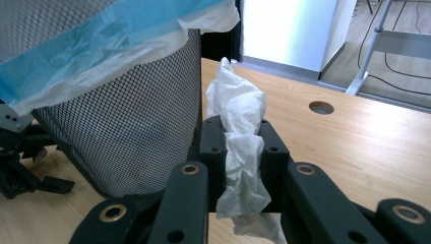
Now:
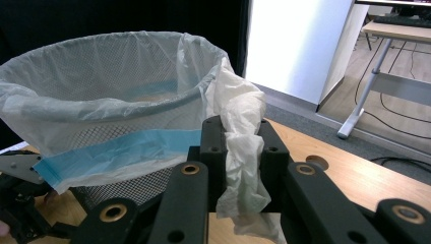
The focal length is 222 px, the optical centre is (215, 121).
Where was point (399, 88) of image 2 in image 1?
[405, 46]
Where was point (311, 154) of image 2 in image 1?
[315, 100]
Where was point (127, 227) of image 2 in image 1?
on the gripper
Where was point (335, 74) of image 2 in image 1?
[336, 39]
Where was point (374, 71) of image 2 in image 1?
[377, 29]
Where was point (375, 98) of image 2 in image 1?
[379, 61]
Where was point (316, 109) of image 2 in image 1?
[318, 77]
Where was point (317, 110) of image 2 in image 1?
[319, 78]
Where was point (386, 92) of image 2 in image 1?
[391, 51]
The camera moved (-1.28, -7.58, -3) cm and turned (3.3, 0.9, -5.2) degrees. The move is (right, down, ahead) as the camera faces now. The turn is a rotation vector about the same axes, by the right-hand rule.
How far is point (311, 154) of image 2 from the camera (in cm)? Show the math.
Match in image 1: (315, 100)
Lens distortion: small
Corrected for the turn = (315, 100) rotated by (-3.3, -0.9, 5.2) degrees = (311, 122)
Disparity in y = 122 − 154 = -32 px
Pixels from centre = 122 − 121 = 1 px
Depth = (focal length × move down − pixels from centre × move ahead) ÷ disparity = (222 × (-7.58) − 1 × (-3)) ÷ (-32) = (-1682.76 − (-3)) ÷ (-32) = -1679.76 ÷ (-32) = 52.5 cm
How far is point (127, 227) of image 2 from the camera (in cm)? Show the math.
Match in image 1: it moves with the camera, so can't triangulate
Depth ≈ 5.2 cm
